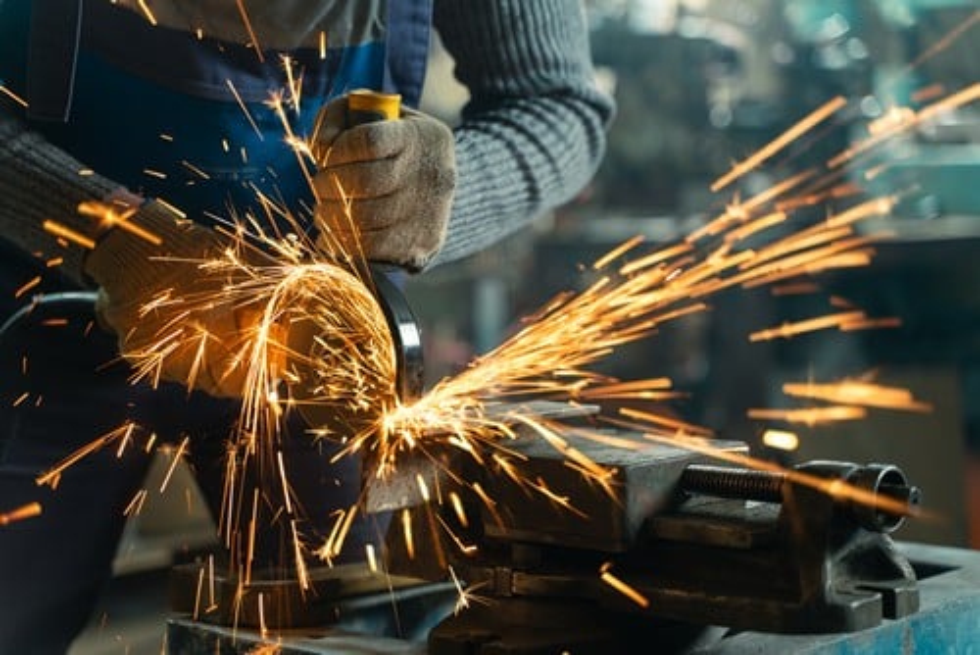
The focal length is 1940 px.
How much is the width of the work glove at (171, 302), in centimetres? Don't use digits. ten centimetres
Now find how far the work glove at (171, 302) is from the grinder cutting disc at (400, 332). I need it in centimetres. Don't use digits. nineteen centimetres
